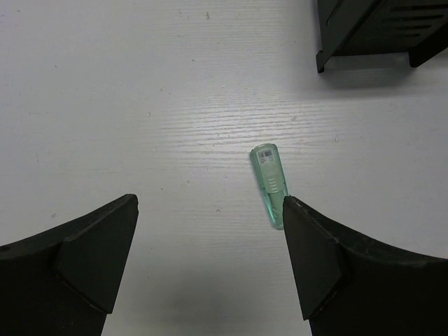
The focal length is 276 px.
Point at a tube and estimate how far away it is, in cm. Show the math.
Location: (269, 183)
Edges: (261, 190), (285, 182)
Span in pixels = √((285 − 261)² + (190 − 182)²) = 25 px
Physical span ≈ 2.5 cm
Depth = focal length × physical span ÷ span in pixels = 276 × 2.5 ÷ 25 = 27.6 cm
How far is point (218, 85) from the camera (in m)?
0.291
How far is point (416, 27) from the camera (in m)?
0.232
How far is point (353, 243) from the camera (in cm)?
8.2
